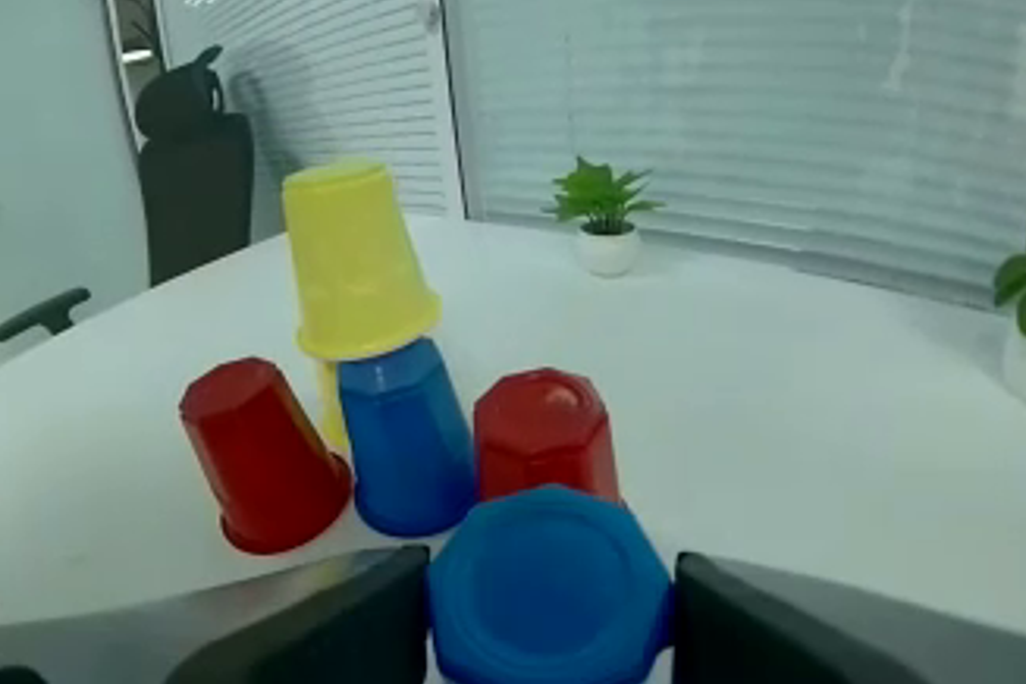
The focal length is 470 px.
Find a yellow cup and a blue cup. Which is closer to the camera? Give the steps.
Yellow cup: pixel (349, 261), depth ≈ 18.5 cm
Blue cup: pixel (550, 644), depth ≈ 7.5 cm
Compare the depths: 7.5 < 18.5
Closer to the camera: blue cup
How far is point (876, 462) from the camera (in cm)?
21.8
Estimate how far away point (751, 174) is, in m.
0.436
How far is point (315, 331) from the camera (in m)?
0.197
